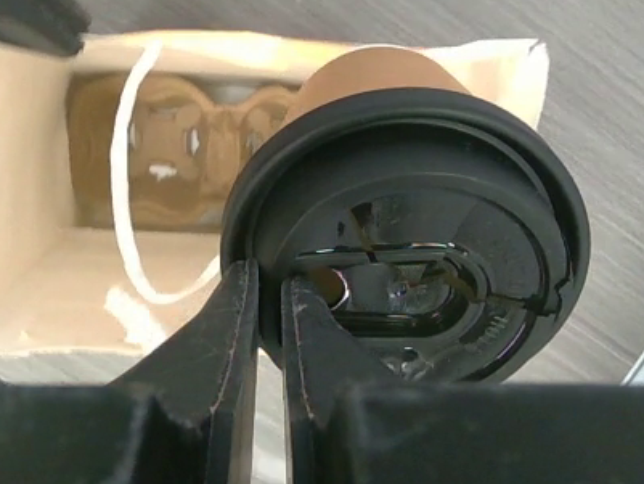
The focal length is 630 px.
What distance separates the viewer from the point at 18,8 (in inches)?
6.45

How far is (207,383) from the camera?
0.251 ft

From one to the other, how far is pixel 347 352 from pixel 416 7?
451 mm

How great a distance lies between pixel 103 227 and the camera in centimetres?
43.7

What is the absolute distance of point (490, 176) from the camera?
13.6 cm

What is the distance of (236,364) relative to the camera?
0.283ft

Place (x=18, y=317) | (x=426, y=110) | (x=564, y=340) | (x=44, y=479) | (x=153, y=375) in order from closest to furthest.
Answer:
(x=44, y=479)
(x=153, y=375)
(x=426, y=110)
(x=18, y=317)
(x=564, y=340)

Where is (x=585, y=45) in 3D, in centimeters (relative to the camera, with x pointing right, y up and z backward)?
(21.5, 16.1, -51.8)

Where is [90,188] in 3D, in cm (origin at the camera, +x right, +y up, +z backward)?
(-16.0, 3.7, -42.5)

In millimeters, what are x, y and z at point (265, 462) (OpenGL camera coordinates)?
(-47, -181, -527)

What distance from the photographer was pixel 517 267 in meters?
0.149

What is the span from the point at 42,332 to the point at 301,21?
317mm

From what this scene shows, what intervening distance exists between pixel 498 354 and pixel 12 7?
6.18 inches

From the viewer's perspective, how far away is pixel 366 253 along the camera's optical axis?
0.143m

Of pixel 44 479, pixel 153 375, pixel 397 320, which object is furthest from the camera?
pixel 397 320

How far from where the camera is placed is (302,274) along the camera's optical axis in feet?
0.473

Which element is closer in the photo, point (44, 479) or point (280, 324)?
point (44, 479)

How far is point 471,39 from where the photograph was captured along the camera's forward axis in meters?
0.501

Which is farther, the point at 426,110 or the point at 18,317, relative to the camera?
the point at 18,317

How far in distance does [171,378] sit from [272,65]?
0.170 m

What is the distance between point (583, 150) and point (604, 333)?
0.160 meters
